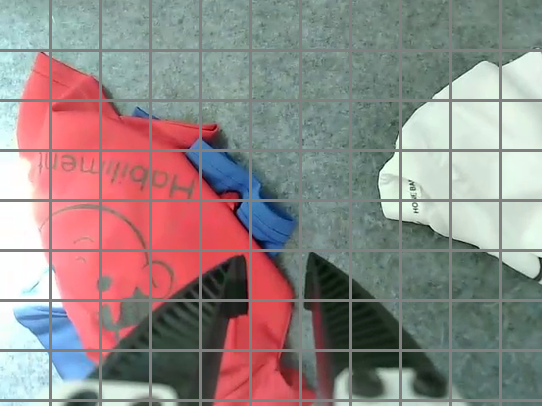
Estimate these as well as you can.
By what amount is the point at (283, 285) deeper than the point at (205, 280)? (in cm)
16.0 centimetres.

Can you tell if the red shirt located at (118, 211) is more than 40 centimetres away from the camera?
No.

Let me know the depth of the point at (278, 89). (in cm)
30.7 centimetres.

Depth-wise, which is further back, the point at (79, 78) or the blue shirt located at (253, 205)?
The point at (79, 78).

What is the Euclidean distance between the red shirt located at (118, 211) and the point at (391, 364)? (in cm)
23.2 centimetres.

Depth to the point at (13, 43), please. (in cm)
34.6 centimetres.

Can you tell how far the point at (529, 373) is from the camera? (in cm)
26.1 centimetres.

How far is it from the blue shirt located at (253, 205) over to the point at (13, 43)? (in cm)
27.6 centimetres.

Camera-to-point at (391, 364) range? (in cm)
8.1 centimetres.

